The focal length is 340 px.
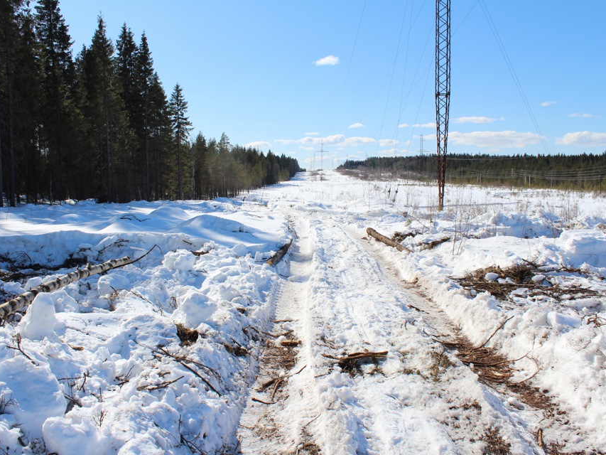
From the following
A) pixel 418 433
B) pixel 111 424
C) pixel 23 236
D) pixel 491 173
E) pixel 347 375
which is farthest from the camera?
pixel 491 173

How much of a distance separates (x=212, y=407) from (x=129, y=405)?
795 mm

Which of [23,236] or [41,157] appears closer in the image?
[23,236]

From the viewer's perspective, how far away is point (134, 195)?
39.2m

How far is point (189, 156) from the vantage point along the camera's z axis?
47.7 metres

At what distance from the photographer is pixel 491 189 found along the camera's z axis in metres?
39.9

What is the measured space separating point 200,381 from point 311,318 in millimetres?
2342

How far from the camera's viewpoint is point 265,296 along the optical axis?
6.77 metres

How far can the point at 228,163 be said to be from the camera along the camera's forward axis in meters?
61.2

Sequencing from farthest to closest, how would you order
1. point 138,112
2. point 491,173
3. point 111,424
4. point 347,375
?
point 491,173 > point 138,112 > point 347,375 > point 111,424

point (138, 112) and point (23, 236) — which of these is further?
point (138, 112)

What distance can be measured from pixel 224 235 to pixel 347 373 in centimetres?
788

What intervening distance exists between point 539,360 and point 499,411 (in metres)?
1.28

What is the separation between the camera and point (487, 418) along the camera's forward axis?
337cm

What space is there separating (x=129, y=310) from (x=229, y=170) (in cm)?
5945

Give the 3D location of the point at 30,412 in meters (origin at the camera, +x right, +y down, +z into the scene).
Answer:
(-2.04, 1.38, 2.43)

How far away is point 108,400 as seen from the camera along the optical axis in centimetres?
296

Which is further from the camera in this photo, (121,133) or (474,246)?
(121,133)

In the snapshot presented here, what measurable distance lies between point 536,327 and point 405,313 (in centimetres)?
180

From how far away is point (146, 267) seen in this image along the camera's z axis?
7258 millimetres

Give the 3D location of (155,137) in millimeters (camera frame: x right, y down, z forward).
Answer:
(-15318, -9336, 34344)

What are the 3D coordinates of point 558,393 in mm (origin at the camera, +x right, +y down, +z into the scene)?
(2762, 1802, 3780)

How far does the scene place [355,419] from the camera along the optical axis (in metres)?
3.36
